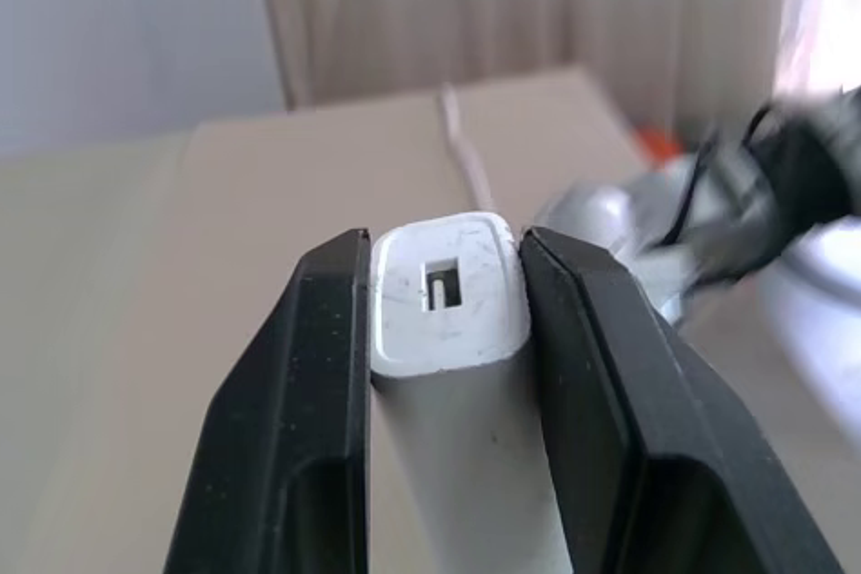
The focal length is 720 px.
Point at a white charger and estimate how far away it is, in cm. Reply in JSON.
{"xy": [464, 389], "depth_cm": 8.2}
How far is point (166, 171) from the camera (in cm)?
68.2
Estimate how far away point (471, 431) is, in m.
0.086
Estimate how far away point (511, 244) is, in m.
0.101
